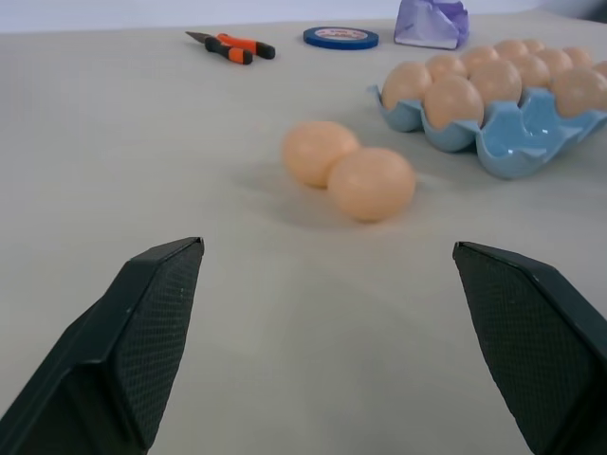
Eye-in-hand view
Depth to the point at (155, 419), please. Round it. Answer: 3 in.
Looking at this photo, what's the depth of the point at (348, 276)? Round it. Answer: 7 in.
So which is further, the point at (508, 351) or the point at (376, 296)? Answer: The point at (376, 296).
